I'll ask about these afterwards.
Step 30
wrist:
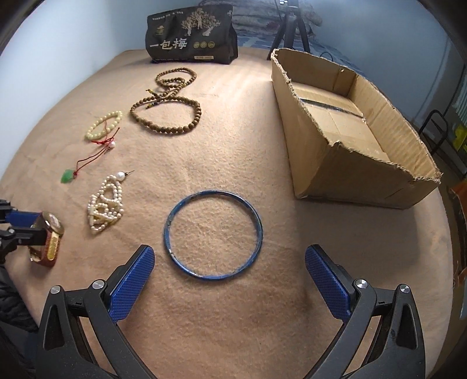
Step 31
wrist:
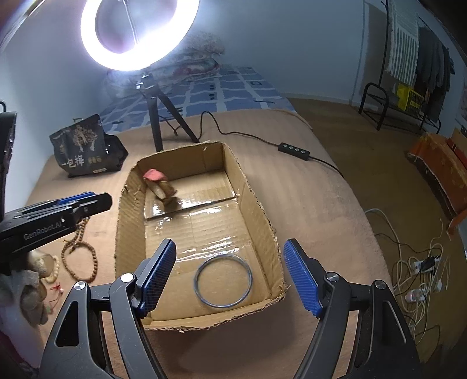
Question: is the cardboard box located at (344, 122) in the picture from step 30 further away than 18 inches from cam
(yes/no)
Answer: No

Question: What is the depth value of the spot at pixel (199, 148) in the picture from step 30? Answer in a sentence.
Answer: That's 6.6 inches.

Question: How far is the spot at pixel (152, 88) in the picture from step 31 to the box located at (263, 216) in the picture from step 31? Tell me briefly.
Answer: Close to 12.3 inches.

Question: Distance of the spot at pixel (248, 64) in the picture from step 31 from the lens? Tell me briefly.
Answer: Roughly 48.6 inches from the viewpoint.

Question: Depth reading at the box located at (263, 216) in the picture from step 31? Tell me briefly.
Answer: About 7.9 inches from the camera.

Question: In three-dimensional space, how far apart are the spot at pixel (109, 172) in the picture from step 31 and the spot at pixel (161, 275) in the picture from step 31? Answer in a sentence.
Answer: They're about 15.7 inches apart.

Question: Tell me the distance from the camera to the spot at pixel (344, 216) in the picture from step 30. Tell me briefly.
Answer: Maybe 5.3 inches.

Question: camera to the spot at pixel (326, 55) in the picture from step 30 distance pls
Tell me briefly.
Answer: Around 23.3 inches.

